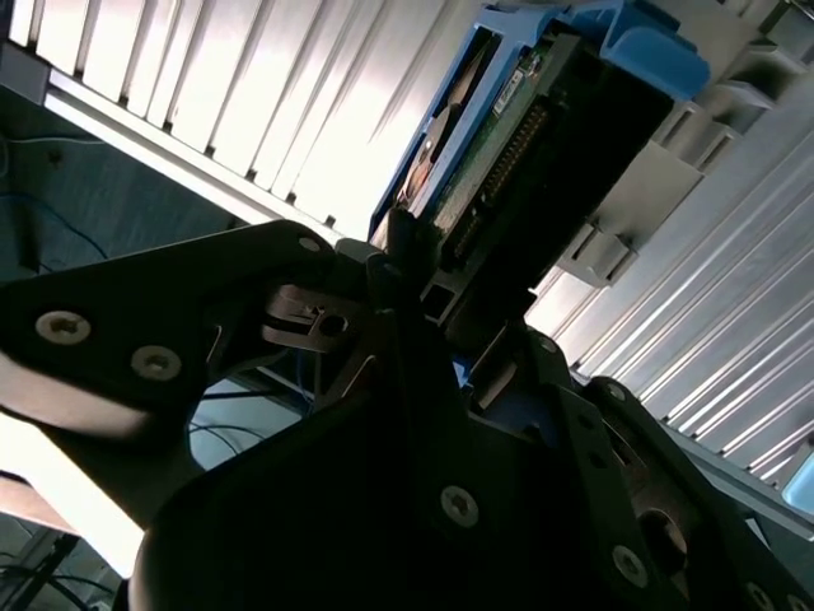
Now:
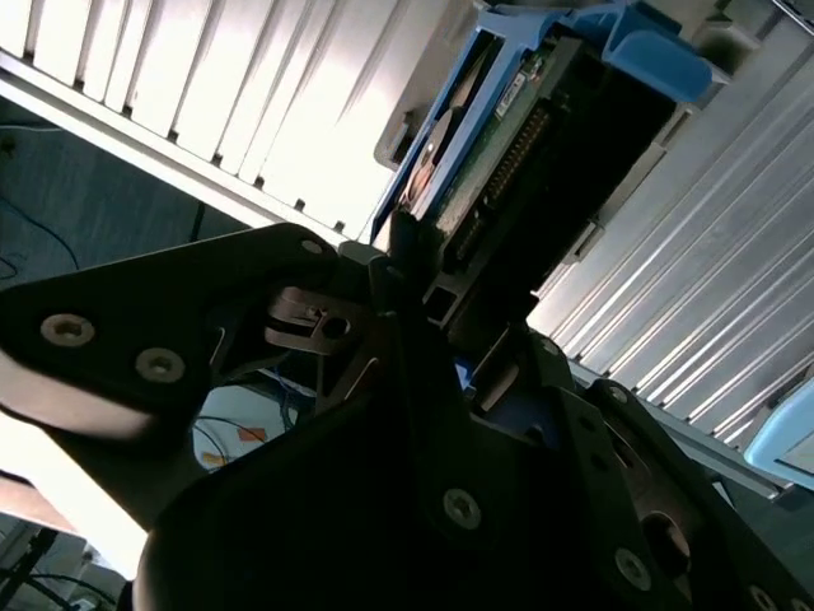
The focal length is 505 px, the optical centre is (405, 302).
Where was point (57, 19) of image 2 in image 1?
[107, 40]
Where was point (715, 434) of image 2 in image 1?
[751, 470]
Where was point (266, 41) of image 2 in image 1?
[302, 62]
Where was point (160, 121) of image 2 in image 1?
[198, 137]
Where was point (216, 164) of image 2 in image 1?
[250, 180]
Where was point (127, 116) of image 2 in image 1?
[167, 131]
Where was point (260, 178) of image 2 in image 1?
[292, 194]
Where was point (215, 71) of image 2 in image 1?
[253, 90]
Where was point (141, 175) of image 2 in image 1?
[177, 187]
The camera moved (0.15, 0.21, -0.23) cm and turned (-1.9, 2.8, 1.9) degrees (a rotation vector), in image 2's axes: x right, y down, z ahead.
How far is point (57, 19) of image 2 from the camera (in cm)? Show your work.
Match in image 1: (107, 40)
Lens distortion: small
Corrected for the turn = (107, 40) rotated by (1.9, -2.8, -1.9) degrees = (57, 21)
Disparity in y = 21 - 19 = 2 px, too small to triangulate
Depth by eye: about 38.1 cm
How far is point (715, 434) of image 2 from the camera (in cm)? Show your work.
Match in image 1: (751, 470)
Lens distortion: small
Corrected for the turn = (751, 470) rotated by (1.9, -2.8, -1.9) degrees = (718, 436)
Disparity in x = 718 - 715 = 3 px, too small to triangulate
Depth by eye: about 56.3 cm
